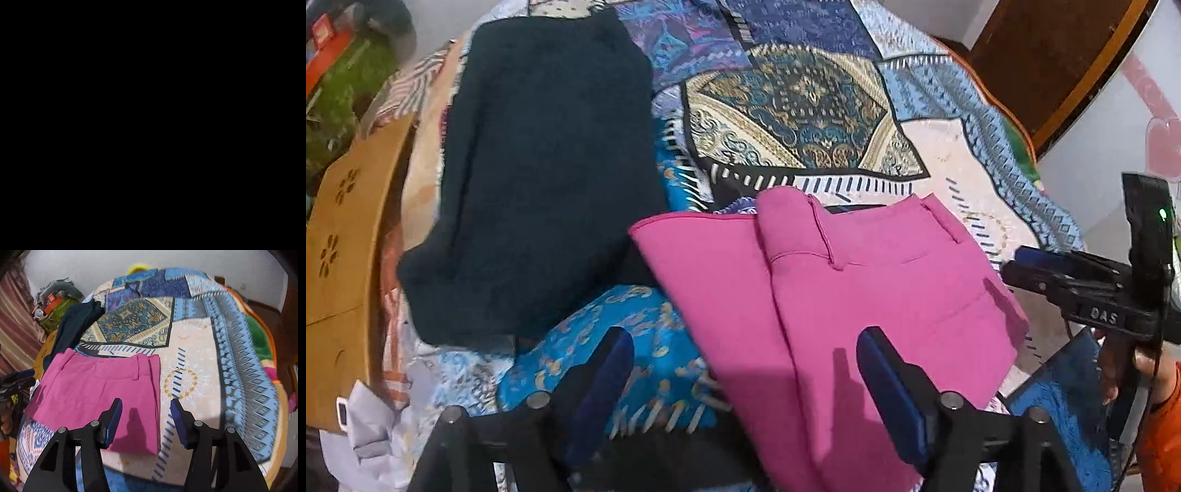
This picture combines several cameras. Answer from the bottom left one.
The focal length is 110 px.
The vector from point (216, 323) to the patchwork bedspread at (195, 339) has a length of 65 millimetres.
A string stretched from point (137, 397) to point (138, 287) would measure 478 millimetres.
Out of point (74, 397) and the patchwork bedspread at (195, 339), the one further from the camera is the patchwork bedspread at (195, 339).
Depth comparison of point (216, 323) and point (192, 389): the farther is point (216, 323).
Measured from the camera, point (137, 397) is 157 millimetres away.
